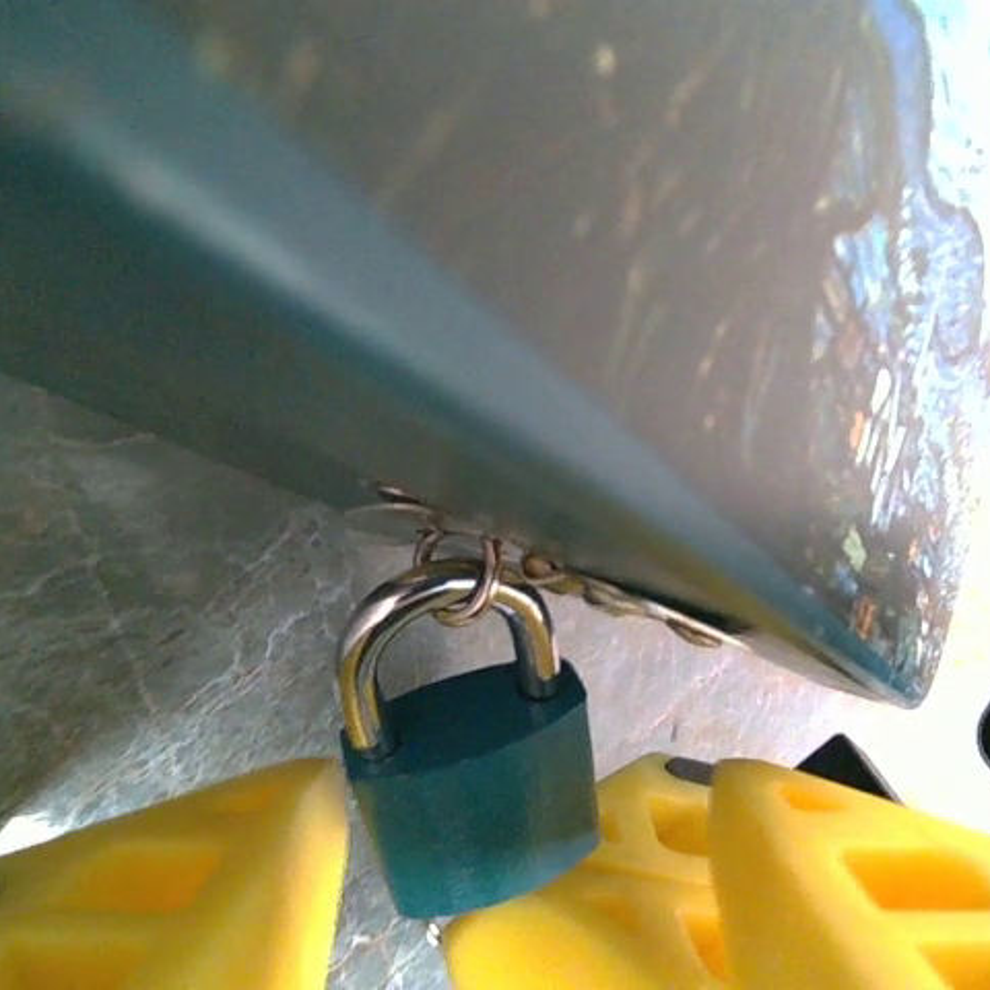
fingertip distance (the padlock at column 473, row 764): 0.014 meters.
